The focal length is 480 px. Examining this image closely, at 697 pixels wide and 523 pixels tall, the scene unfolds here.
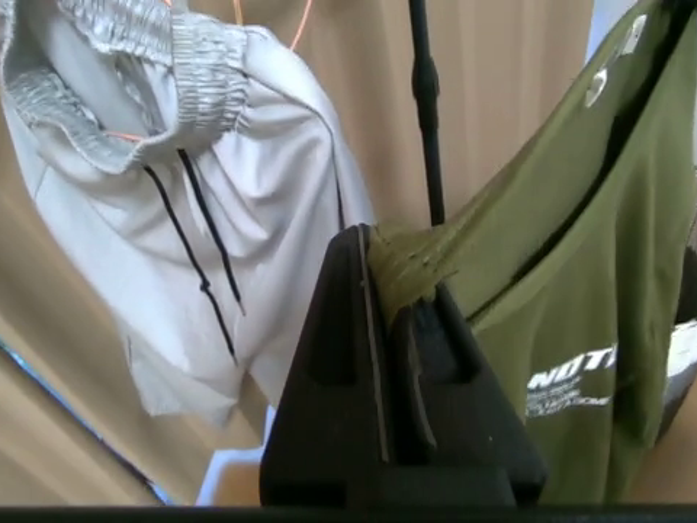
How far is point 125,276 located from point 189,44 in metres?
0.355

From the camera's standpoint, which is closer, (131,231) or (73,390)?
(131,231)

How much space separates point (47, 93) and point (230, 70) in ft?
0.678

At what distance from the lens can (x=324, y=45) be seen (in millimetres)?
699

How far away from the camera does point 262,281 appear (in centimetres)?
40.0

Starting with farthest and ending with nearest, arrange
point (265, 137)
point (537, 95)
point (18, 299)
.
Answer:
point (537, 95)
point (18, 299)
point (265, 137)

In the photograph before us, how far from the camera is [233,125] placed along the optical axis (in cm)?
30.3

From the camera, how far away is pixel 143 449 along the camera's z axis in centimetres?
88.1

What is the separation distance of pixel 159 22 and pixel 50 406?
0.617m

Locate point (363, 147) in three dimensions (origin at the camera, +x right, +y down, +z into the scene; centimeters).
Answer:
(2.5, -20.2, 83.6)

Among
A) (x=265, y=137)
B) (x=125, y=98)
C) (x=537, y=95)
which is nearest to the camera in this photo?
(x=265, y=137)

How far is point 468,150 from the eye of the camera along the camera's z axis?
1.006 m

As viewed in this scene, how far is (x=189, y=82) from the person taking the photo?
27.1cm

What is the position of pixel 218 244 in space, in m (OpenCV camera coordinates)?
(-0.107, -0.014, 0.385)

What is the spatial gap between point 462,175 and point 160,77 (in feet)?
2.518

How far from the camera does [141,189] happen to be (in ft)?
1.407

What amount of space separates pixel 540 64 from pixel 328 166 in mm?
952

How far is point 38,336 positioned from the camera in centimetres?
66.0

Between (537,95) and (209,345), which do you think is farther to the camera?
(537,95)

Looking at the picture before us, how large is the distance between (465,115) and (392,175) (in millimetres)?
200

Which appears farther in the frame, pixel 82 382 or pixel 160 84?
pixel 82 382

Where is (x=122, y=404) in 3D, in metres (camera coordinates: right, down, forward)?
(-0.398, 0.251, 0.816)

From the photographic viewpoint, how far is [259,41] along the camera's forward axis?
272 mm
